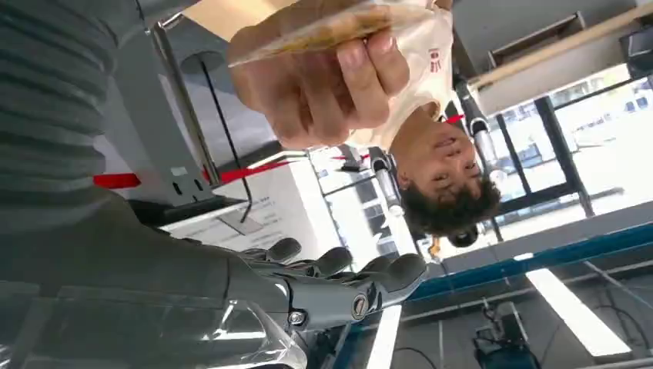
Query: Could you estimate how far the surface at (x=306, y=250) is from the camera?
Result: roughly 554.0cm
